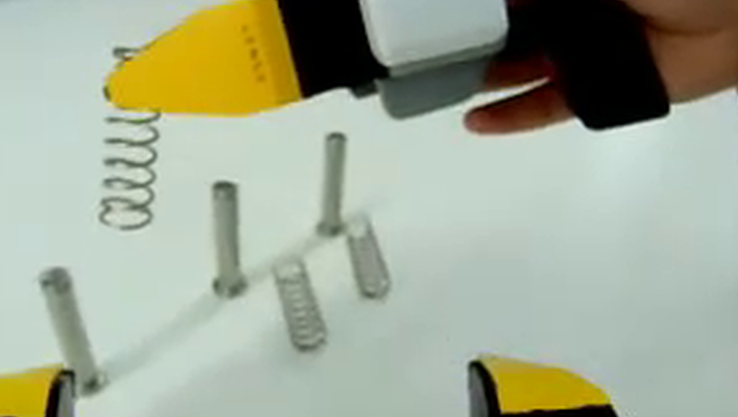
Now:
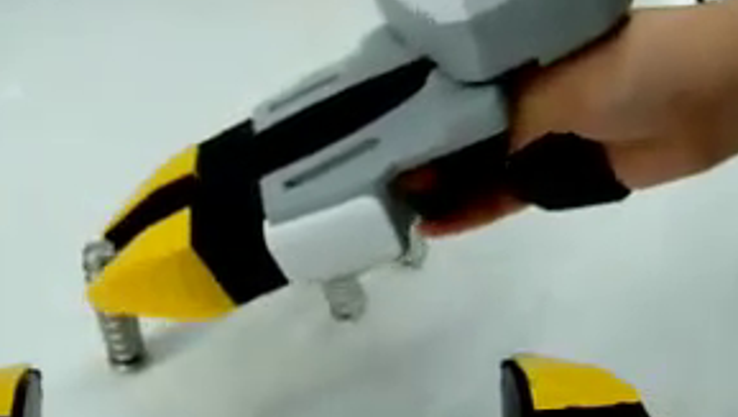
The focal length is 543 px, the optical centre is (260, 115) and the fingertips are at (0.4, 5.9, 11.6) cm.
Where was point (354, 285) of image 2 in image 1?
[316, 318]
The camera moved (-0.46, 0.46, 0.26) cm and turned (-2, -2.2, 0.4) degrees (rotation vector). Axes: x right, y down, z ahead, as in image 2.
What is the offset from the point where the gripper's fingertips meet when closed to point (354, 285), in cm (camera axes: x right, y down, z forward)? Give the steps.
Match in image 1: (316, 318)
Lens distortion: too large to triangulate
Depth ≈ 22.6 cm
Right of the camera ≈ 4.1 cm
Down from the camera ≈ 7.4 cm
From the fingertips = (right, down, depth) − fingertips = (4.1, 7.4, 22.6) − (0.4, 5.9, 11.6) = (3.7, 1.5, 11.0) cm
Between the fingers? no
